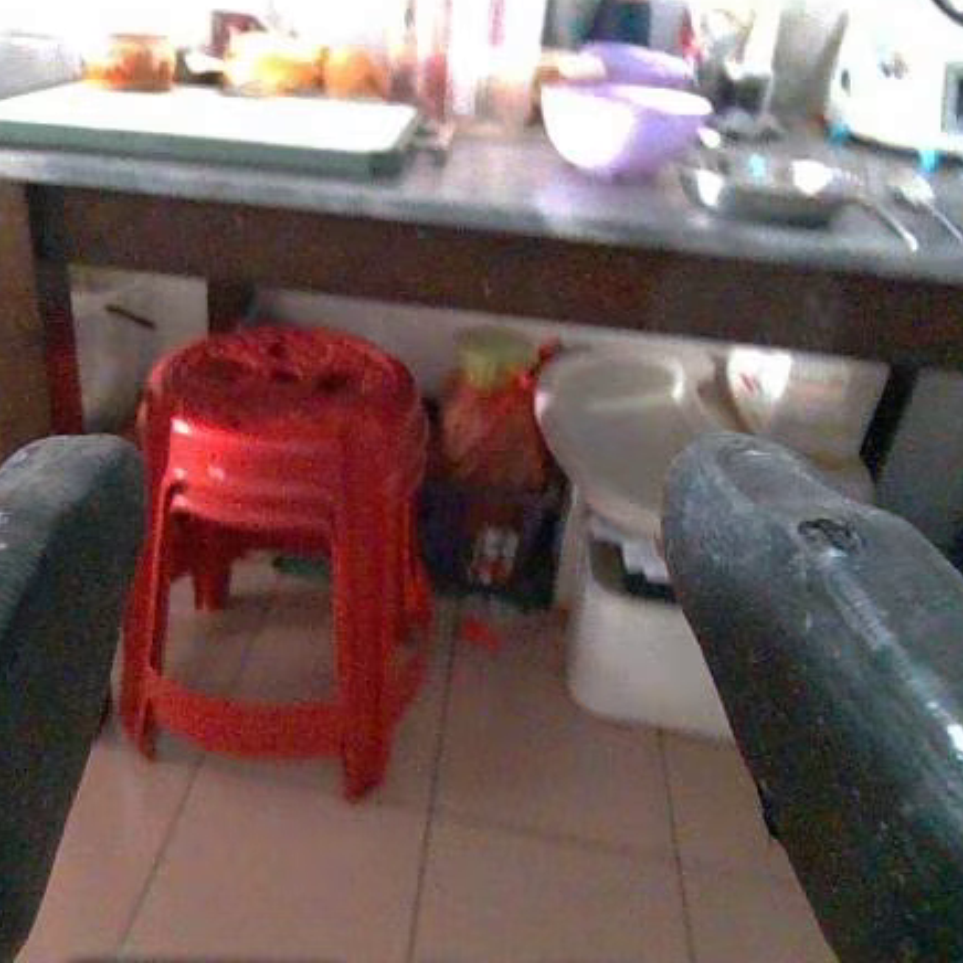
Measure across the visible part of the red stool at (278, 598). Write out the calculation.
True size ≈ 45.2 cm
Edges: (267, 754), (298, 329)
Apparent size = sqrt((298 - 267)^2 + (754 - 329)^2) = 426 px
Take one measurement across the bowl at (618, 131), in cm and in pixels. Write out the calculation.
True size ≈ 11.4 cm
Edges: (546, 131), (696, 131)
Apparent size = 696 - 546 = 150 px
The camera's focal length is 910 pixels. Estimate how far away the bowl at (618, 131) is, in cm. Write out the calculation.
Distance from the camera = focal length * true size / apparent size = 910 * 11.4 / 150 = 69.2 cm
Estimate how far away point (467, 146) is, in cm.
78.0
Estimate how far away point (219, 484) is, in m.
0.832
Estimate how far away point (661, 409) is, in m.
1.224
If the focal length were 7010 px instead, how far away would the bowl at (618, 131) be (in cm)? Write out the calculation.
Distance from the camera = focal length * true size / apparent size = 7010 * 11.4 / 150 = 532.8 cm
